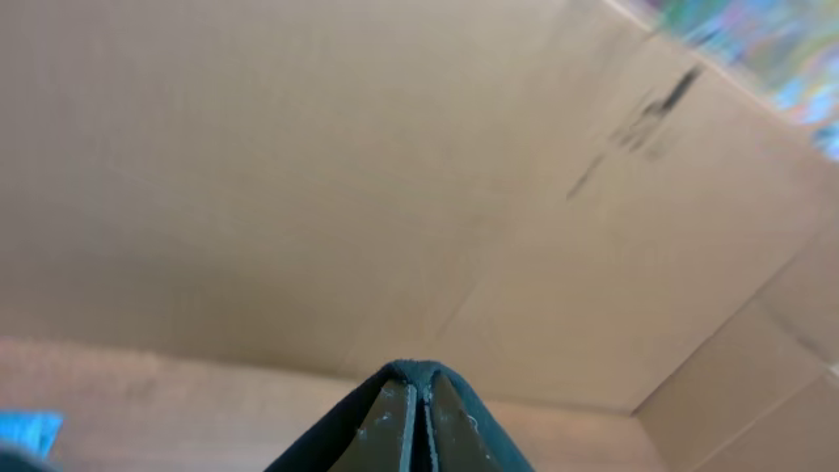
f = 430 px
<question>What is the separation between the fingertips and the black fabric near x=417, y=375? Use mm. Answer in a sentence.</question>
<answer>The gap from the gripper tips to the black fabric near x=417, y=375 is around 12mm.</answer>
